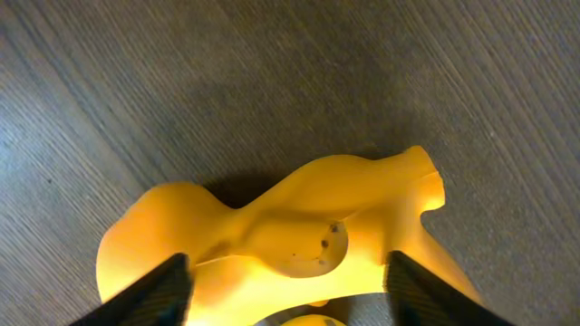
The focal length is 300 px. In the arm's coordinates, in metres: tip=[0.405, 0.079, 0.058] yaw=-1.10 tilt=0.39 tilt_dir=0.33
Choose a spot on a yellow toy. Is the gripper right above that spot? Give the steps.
Yellow toy: at (285, 253)
Going straight down, the gripper lands at: (287, 267)
Gap right in the picture ≈ -0.001 m
Gap up in the picture ≈ 0.006 m
Picture right, in the arm's axes = (cos(yaw), sin(yaw)) = (cos(-1.10), sin(-1.10)) = (0.454, -0.891)
Picture up, in the arm's axes = (-sin(yaw), cos(yaw)) = (0.891, 0.454)
Move = gap right × picture right + gap up × picture up = -0.001 × (0.454, -0.891) + 0.006 × (0.891, 0.454) = (0.005, 0.004) m
Goal = tip + move = (0.405, 0.079) + (0.005, 0.004) = (0.410, 0.083) m
Distance to move = √(0.005² + 0.004²) = 0.006 m
Lined up (within 0.02 m)? 0.006 < 0.02, so yes
